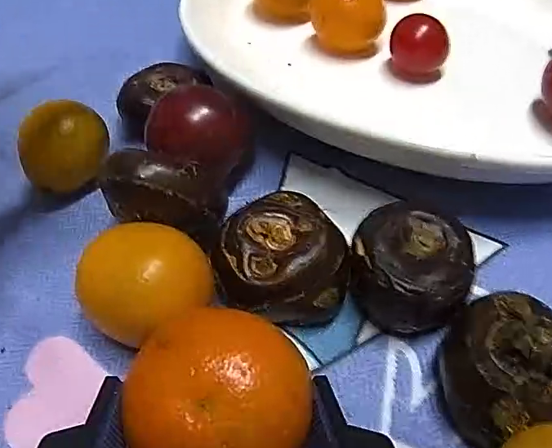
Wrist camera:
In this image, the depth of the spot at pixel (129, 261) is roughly 12.8 centimeters.
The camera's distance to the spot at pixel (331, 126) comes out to 16.0 centimeters.
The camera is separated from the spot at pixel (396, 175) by 18.9 centimeters.
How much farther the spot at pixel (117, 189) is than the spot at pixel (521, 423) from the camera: 3.9 centimeters.
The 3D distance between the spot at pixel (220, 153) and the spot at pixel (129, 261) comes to 5.8 centimeters.
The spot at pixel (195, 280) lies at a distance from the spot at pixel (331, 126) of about 6.7 centimeters.
